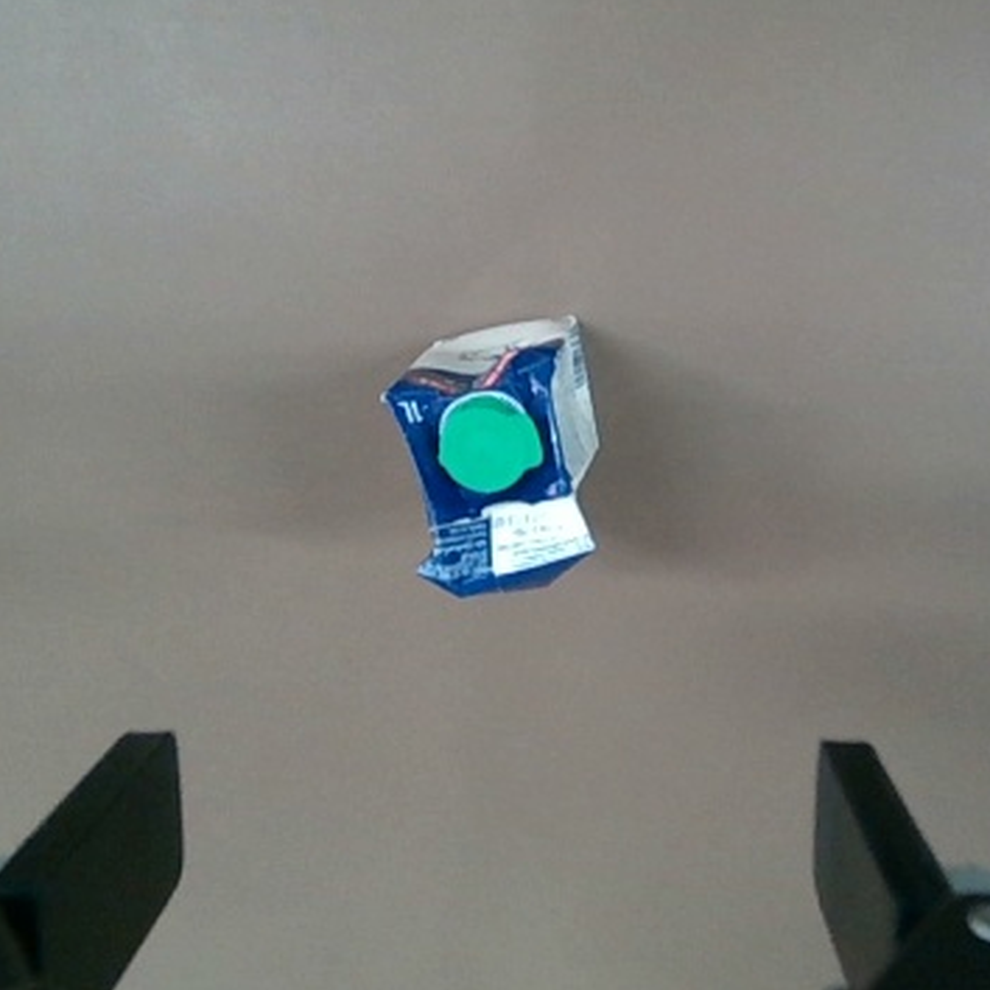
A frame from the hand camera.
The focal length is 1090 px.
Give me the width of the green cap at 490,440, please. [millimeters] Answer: about 34 millimeters
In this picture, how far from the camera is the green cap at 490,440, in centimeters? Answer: about 36.8 centimeters
